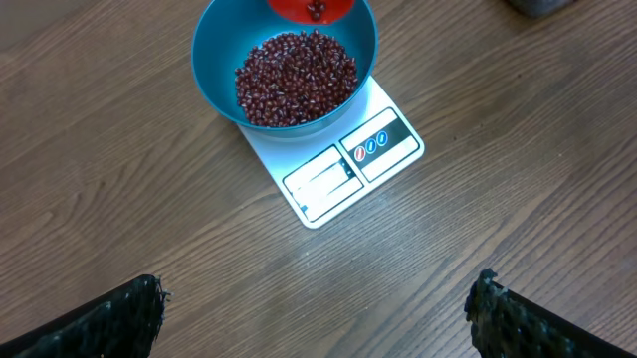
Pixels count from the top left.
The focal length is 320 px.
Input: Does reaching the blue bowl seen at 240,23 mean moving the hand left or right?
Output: The side of the gripper that the blue bowl seen at 240,23 is on is the left.
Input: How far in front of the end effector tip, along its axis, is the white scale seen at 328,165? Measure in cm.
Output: Counting only the direction the gripper points, the white scale seen at 328,165 is ahead of the jaw tips by 24.3 cm.
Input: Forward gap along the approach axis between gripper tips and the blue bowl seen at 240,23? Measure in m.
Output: Projected onto the approach axis, the distance from the fingertips to the blue bowl seen at 240,23 comes to 0.301 m.
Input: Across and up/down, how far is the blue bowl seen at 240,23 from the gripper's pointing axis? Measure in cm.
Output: The in-plane displacement from the gripper axis to the blue bowl seen at 240,23 amounts to 8.3 cm to the left and 7.1 cm up.
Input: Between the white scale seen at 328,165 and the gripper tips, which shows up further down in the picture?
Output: In the picture, the gripper tips appear further down.
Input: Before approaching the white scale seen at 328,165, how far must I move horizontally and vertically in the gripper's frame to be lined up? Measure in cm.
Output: Aligning the claw with the white scale seen at 328,165 in gripper coordinates takes 1.0 cm to the right and 6.5 cm down.
